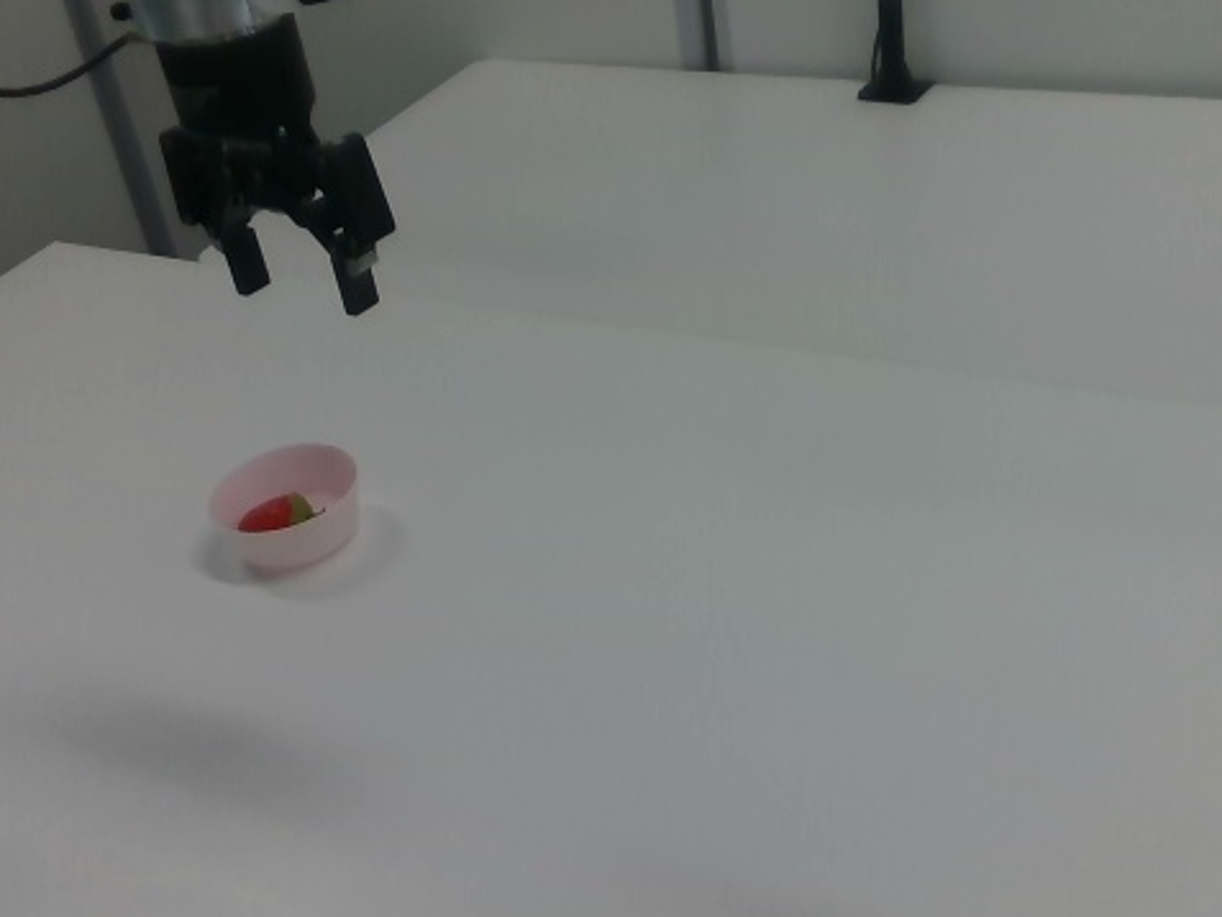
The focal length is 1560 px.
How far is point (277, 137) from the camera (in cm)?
84.8
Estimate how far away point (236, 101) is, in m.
0.823
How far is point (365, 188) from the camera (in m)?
0.848
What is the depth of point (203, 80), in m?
0.818
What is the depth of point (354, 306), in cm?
88.5
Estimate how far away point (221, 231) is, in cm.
91.5
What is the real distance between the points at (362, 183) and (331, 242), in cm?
4.0
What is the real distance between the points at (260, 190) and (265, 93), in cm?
6.8
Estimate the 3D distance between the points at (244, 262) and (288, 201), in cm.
9.1
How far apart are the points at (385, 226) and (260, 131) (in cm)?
8.3
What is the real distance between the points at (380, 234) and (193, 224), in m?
0.142
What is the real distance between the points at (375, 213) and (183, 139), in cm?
13.3
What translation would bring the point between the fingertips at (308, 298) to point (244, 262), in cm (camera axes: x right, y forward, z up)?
-4.1, 1.2, 2.2
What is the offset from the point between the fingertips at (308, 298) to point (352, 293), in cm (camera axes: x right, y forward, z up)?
3.4, -3.9, 0.0
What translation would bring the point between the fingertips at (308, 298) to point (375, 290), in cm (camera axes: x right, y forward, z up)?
4.6, -3.4, 0.2
